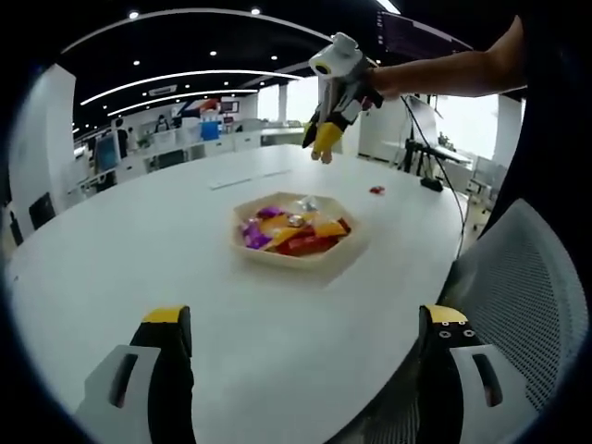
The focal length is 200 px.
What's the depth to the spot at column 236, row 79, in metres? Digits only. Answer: 4.978
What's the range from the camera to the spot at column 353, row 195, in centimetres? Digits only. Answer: 49.9
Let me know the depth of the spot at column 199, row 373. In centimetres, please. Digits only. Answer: 12.1
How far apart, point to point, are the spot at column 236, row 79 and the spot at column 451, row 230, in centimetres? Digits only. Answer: 725.4
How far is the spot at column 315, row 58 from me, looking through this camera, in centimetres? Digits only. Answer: 22.0
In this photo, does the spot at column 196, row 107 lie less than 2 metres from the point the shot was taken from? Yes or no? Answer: no
